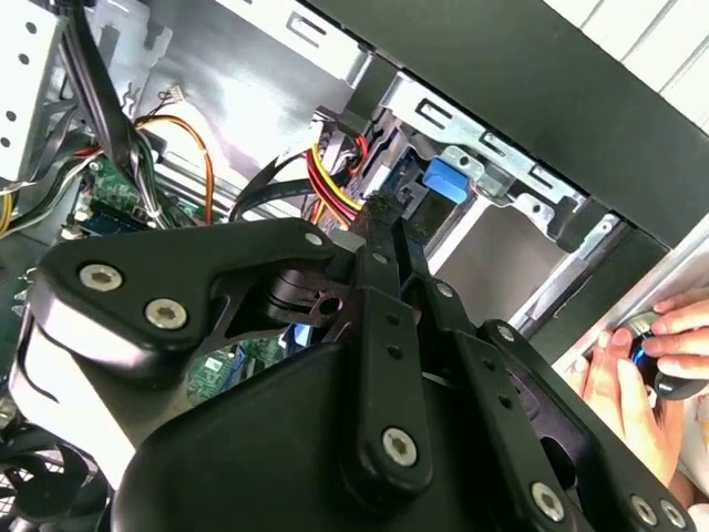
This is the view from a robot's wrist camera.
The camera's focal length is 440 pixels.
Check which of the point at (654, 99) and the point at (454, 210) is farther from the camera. That's the point at (454, 210).
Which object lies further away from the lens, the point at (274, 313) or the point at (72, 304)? The point at (274, 313).
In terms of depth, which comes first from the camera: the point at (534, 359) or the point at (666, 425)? That's the point at (534, 359).
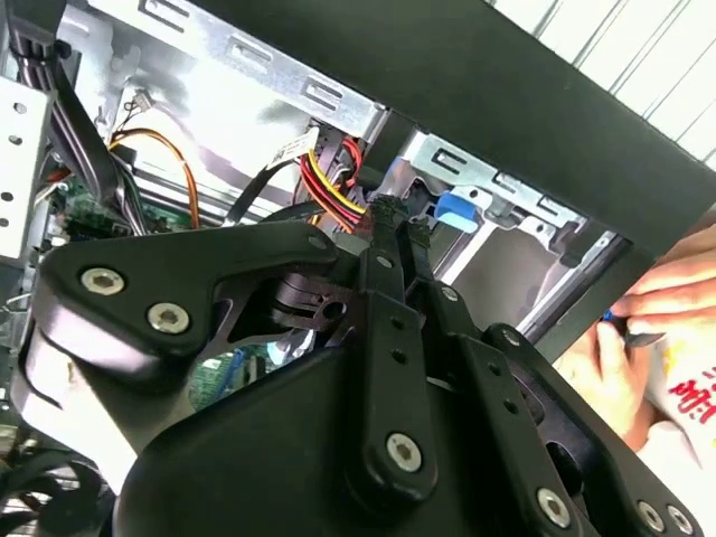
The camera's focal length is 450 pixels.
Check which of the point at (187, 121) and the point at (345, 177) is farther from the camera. That's the point at (187, 121).
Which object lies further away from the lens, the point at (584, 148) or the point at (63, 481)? The point at (63, 481).
